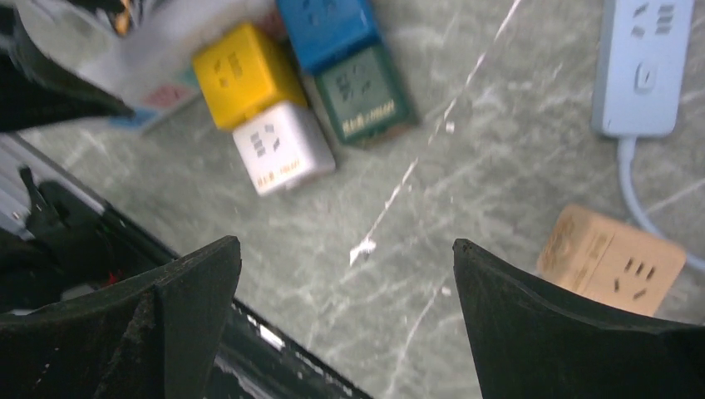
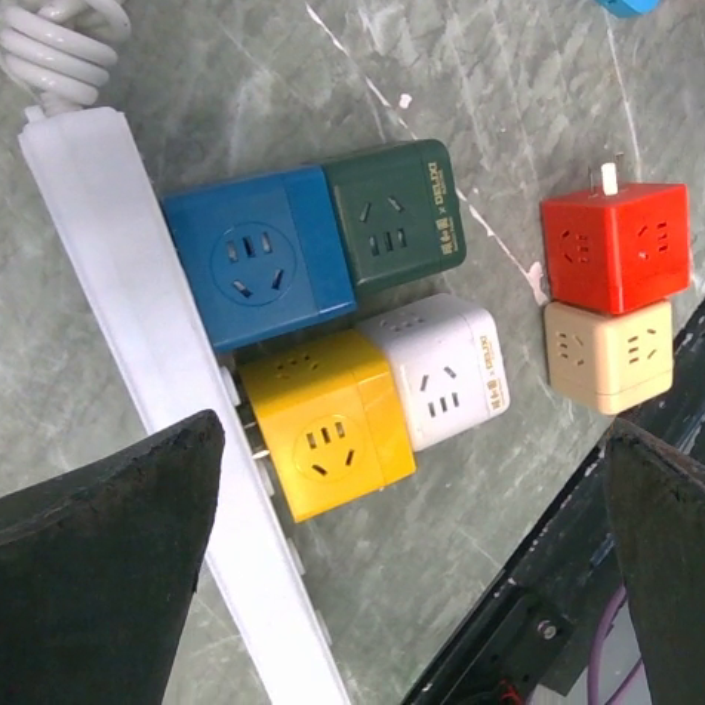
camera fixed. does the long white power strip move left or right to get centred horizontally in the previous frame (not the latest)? Left
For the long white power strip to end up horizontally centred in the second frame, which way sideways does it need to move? Right
